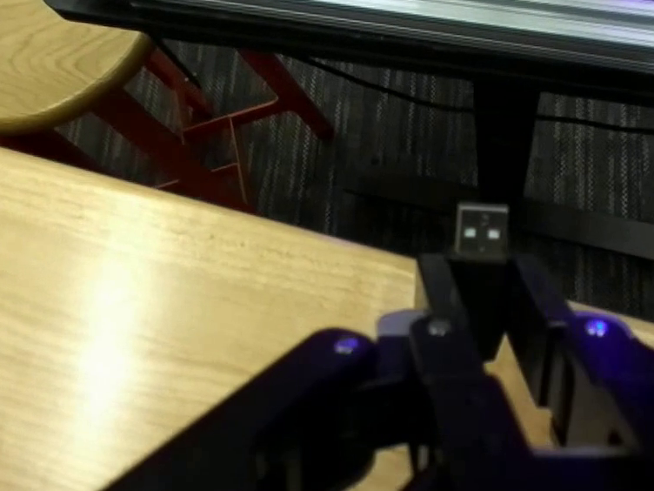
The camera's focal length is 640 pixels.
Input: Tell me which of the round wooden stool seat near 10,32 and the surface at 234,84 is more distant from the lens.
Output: the surface at 234,84
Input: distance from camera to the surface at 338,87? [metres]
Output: about 1.366 metres
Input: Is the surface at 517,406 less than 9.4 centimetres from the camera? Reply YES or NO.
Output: NO
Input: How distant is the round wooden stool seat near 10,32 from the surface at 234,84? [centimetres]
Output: about 76.4 centimetres
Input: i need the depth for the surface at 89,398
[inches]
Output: about 9.0 inches
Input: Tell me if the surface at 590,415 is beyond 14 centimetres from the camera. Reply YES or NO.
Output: NO
